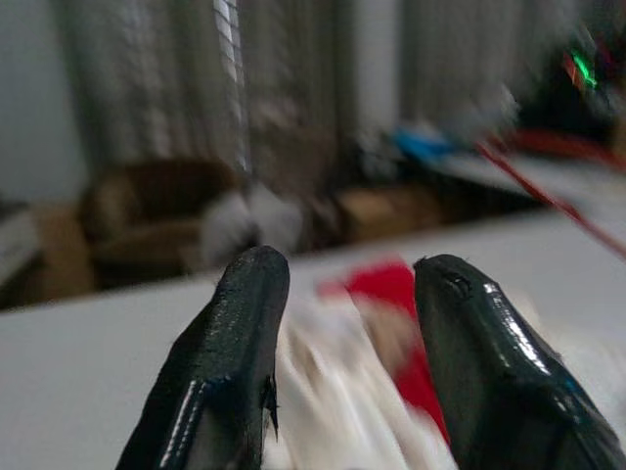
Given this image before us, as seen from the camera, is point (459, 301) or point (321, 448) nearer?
point (459, 301)

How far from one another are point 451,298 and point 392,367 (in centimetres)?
26.1

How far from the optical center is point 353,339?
327mm

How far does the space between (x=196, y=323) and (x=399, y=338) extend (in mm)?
284

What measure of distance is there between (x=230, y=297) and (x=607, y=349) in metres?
0.544

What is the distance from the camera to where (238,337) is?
0.065 m

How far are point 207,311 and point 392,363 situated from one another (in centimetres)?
27.6

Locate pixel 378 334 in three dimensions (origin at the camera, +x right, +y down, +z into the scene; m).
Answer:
(0.053, 0.082, 0.337)

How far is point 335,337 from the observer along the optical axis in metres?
0.319

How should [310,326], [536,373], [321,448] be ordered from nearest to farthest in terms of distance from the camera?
[536,373], [321,448], [310,326]

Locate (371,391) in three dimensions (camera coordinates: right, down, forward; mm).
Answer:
(39, 108, 279)

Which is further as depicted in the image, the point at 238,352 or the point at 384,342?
the point at 384,342

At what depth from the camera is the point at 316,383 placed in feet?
0.875

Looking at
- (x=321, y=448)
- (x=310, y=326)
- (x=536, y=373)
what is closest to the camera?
(x=536, y=373)

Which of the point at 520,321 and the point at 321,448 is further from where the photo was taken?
the point at 321,448

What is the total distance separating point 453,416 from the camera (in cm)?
7.9

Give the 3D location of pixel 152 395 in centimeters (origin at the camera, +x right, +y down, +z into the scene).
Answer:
(-2.4, 2.4, 6.0)

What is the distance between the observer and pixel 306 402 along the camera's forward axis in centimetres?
23.7

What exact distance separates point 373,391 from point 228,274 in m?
0.227

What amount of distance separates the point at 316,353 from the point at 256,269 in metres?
0.228

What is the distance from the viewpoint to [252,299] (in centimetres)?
7.3

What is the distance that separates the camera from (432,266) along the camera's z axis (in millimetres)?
91

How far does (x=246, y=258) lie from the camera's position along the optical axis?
0.091m
